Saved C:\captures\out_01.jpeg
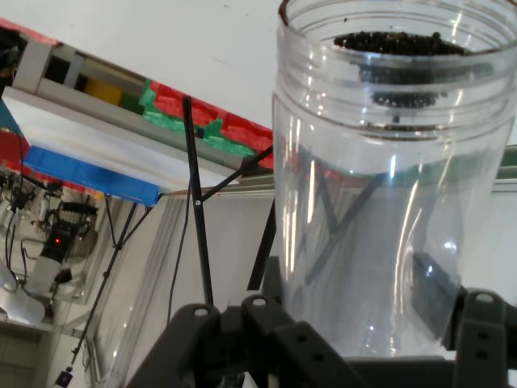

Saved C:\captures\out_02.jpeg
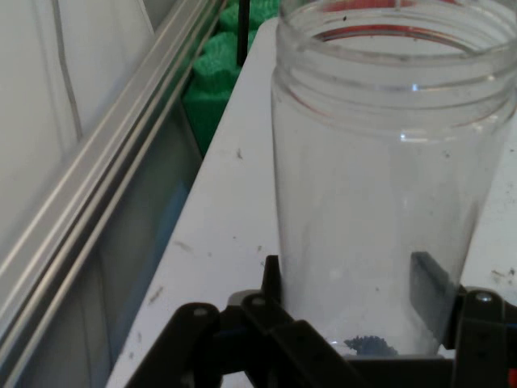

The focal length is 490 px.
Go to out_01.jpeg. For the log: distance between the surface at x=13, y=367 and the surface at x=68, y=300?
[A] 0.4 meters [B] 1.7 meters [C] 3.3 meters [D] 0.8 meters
[D] 0.8 meters
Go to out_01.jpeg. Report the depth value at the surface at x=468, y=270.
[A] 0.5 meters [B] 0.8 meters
[B] 0.8 meters
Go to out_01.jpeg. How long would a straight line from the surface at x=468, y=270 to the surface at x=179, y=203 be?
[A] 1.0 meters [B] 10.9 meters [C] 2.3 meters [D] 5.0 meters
[C] 2.3 meters
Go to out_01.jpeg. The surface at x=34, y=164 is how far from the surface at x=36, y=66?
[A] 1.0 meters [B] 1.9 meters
[A] 1.0 meters
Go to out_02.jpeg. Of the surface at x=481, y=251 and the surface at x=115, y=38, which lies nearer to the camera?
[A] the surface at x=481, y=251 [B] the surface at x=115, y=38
[A] the surface at x=481, y=251
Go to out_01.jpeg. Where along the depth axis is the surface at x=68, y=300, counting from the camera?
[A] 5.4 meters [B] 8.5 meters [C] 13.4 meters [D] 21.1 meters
[A] 5.4 meters
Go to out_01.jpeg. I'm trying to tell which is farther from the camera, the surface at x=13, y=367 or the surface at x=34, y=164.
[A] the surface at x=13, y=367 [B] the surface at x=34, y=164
[A] the surface at x=13, y=367
